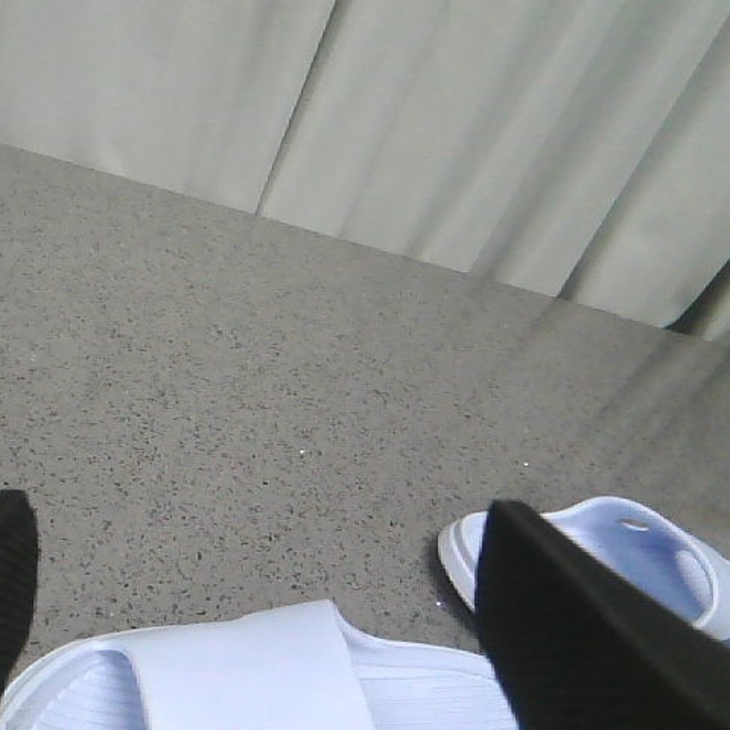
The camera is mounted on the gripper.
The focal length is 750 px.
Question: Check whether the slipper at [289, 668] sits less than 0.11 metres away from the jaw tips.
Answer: no

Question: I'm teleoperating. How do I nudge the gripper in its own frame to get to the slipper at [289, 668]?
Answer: right by 0.010 metres, down by 0.130 metres, forward by 0.109 metres

